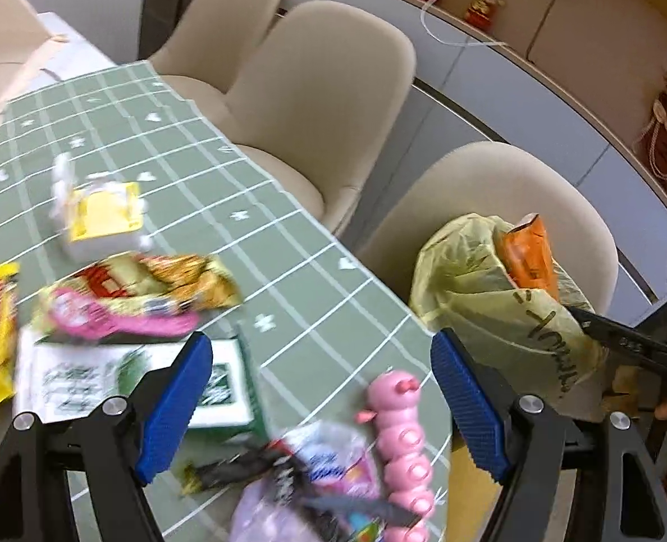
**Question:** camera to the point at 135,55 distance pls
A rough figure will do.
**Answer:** 1.48m

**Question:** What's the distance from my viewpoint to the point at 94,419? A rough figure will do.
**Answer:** 0.06m

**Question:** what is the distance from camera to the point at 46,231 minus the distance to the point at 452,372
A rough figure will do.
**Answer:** 0.12m

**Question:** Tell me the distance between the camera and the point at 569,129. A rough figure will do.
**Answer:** 0.60m

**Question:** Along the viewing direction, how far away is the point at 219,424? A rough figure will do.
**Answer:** 0.17m

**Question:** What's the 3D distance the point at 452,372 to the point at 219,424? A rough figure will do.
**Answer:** 0.14m

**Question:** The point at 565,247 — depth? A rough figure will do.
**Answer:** 0.41m

